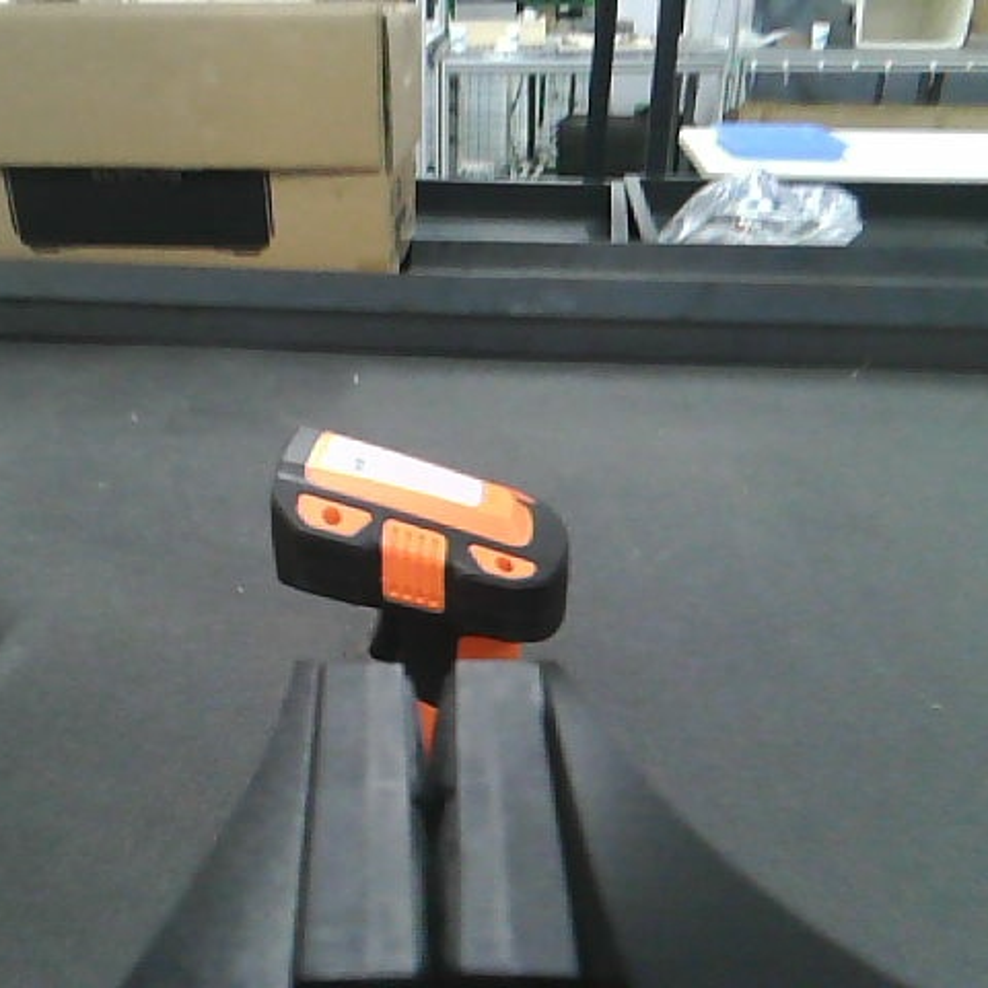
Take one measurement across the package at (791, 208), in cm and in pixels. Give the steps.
Real size: about 25.9 cm
Opposite edges: (684, 207), (857, 209)
Size in pixels = sqrt((857 - 684)^2 + (209 - 207)^2) = 173 px
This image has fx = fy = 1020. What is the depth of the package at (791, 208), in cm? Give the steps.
Distance from the camera = focal length * real size / size in pixels = 1020 * 25.9 / 173 = 152.7 cm
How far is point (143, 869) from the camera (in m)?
0.418
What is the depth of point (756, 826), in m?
0.434
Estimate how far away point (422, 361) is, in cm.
93.7
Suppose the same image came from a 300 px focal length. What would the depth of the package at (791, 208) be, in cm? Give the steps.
Distance from the camera = focal length * real size / size in pixels = 300 * 25.9 / 173 = 44.9 cm
